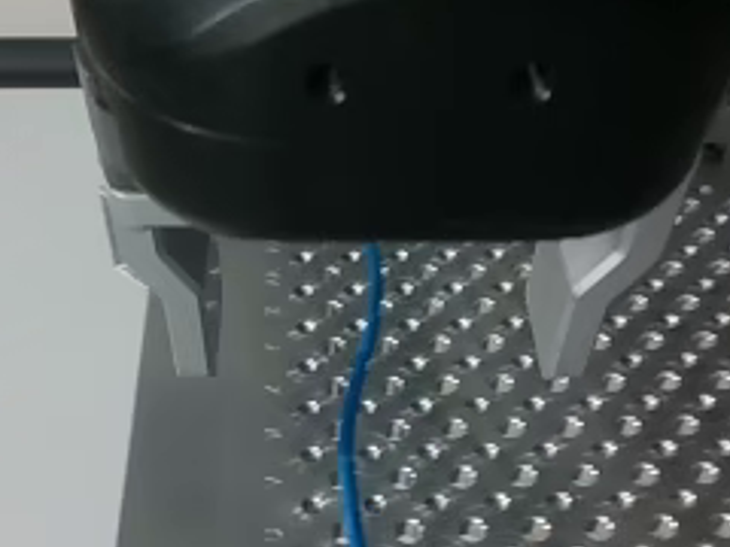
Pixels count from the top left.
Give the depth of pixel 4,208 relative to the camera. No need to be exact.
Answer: 46cm
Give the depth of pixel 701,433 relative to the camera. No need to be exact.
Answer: 33cm
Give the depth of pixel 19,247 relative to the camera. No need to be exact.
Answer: 44cm
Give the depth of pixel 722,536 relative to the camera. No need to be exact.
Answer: 30cm
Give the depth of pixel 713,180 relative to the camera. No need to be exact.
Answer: 43cm
